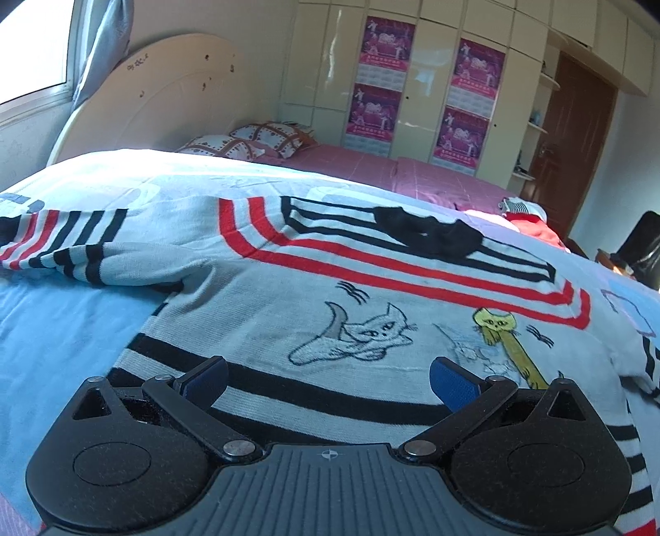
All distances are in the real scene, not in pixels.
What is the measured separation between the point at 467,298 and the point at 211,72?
1.677 metres

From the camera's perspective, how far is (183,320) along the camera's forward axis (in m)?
0.211

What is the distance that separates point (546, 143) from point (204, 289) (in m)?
3.547

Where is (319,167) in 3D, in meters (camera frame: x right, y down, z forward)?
(-0.054, -0.631, 1.562)

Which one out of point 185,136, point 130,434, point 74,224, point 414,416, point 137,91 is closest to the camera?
point 130,434

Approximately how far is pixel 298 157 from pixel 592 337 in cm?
170.3

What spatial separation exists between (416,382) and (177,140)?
1.516 meters

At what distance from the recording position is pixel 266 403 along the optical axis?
0.174 metres

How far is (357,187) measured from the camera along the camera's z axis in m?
0.508

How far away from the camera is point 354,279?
29.2 cm

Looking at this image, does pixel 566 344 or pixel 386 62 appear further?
pixel 386 62

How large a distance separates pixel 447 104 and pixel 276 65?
4.649ft

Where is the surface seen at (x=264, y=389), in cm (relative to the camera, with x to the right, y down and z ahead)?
(-4.0, 6.3, 18.2)

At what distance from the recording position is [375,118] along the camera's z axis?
2.315 m

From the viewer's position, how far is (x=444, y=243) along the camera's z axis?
378 mm

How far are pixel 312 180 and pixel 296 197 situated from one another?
103mm

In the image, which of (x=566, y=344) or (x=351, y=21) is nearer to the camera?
(x=566, y=344)

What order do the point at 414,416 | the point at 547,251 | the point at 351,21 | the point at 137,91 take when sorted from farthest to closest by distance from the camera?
1. the point at 351,21
2. the point at 137,91
3. the point at 547,251
4. the point at 414,416

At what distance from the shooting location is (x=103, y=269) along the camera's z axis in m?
0.225

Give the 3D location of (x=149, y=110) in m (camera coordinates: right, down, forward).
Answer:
(-0.751, -0.736, 0.981)

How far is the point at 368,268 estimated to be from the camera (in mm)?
311

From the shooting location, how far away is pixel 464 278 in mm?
325

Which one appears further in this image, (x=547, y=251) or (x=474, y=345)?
(x=547, y=251)
